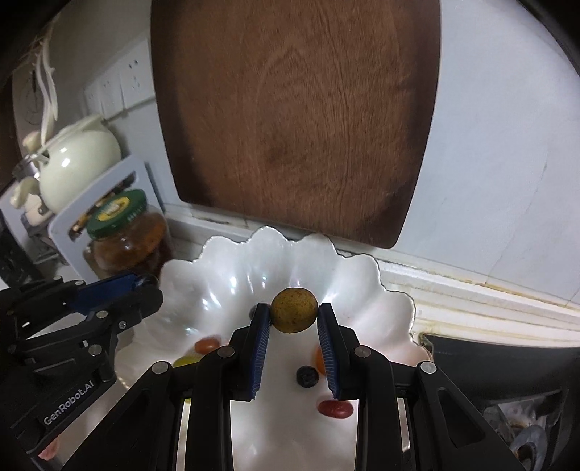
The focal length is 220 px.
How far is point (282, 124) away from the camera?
0.522 ft

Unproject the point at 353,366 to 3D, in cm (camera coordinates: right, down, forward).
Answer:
(2.3, 4.4, 7.3)

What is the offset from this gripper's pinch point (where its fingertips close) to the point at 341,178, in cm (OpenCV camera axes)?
(3.8, -9.4, 4.4)

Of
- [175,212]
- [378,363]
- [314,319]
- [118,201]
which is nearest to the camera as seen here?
[378,363]

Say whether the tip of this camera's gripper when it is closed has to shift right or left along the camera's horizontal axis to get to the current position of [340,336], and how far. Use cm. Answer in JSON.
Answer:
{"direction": "right", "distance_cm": 1.9}

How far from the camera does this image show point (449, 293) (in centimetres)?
23.2

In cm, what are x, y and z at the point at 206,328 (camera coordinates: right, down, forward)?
(-9.9, 9.1, 23.4)

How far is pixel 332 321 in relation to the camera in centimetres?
10.1

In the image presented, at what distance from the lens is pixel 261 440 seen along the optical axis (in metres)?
0.15

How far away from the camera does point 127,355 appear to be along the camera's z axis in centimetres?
15.2

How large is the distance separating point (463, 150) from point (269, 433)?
30.8 cm

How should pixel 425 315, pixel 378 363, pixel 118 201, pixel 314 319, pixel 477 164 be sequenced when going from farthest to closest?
pixel 425 315
pixel 118 201
pixel 477 164
pixel 314 319
pixel 378 363

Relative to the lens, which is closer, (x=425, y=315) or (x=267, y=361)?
(x=267, y=361)

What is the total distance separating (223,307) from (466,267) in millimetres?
300

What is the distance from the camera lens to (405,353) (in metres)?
0.17

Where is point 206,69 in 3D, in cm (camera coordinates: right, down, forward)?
(-7.6, -15.9, 13.8)

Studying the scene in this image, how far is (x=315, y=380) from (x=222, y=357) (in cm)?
14.5

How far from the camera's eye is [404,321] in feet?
0.60

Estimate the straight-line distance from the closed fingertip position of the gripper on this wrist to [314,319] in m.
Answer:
0.02

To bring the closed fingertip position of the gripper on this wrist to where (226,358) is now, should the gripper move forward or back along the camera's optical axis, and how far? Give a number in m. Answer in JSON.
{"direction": "back", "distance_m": 0.055}

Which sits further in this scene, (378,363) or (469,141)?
(469,141)

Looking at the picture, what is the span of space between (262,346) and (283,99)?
16.7 centimetres

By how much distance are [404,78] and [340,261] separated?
19.1 cm

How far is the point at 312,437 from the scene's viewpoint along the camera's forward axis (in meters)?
0.15

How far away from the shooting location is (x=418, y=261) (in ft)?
0.79

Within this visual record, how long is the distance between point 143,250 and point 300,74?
0.710 ft

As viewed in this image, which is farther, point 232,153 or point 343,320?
point 343,320
